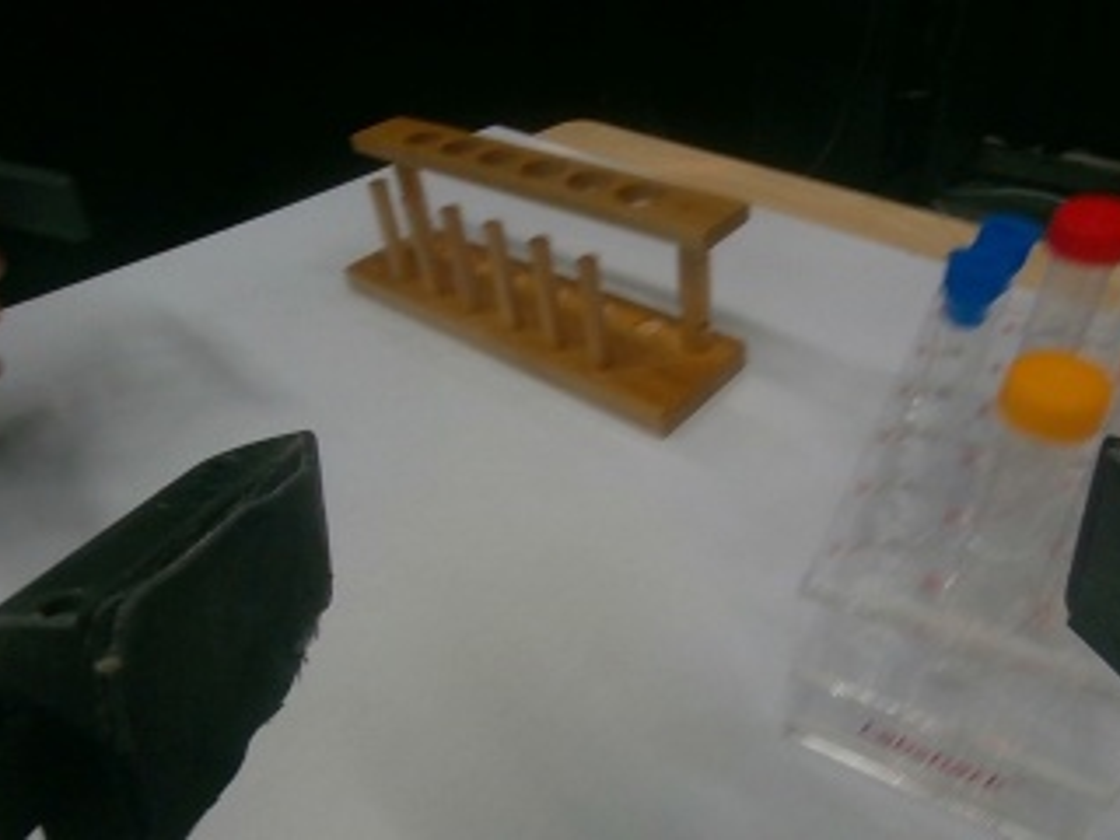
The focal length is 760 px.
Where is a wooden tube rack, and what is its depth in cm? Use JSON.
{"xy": [642, 358], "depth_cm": 36.0}
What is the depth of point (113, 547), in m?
0.063
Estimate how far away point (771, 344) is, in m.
0.388
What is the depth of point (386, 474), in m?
0.334
